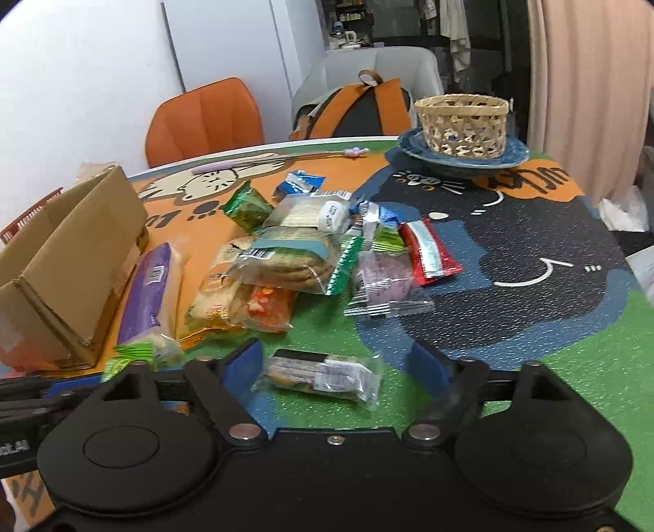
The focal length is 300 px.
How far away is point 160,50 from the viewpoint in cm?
87.4

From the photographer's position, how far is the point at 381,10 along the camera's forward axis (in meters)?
2.20

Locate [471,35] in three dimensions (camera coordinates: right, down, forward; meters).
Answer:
(1.316, -2.278, 2.089)

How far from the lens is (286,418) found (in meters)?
0.14

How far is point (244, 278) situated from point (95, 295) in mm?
144

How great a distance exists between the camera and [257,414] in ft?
0.49

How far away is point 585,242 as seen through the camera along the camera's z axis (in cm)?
20.4

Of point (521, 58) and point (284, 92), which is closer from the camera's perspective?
point (284, 92)

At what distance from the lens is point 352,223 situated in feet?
0.81

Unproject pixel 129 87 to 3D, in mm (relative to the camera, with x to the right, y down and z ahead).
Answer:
(-775, -686, 799)

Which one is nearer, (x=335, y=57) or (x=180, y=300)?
(x=180, y=300)

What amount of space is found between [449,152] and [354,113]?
47.1cm

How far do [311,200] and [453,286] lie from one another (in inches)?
5.47

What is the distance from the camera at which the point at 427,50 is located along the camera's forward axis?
25.52 inches

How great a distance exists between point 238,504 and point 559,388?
87mm

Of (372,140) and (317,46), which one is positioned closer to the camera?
(372,140)

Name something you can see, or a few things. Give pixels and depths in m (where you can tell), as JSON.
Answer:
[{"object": "cartoon table mat", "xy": [531, 319], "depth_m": 0.162}, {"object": "woven basket", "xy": [462, 123], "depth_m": 0.270}, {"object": "clear-wrapped biscuit packet", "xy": [323, 375]}, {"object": "backpack", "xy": [360, 111], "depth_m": 0.687}, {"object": "blue plate", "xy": [507, 154], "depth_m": 0.292}, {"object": "orange chair", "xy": [204, 119], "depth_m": 1.002}]

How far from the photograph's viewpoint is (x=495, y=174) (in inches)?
12.18
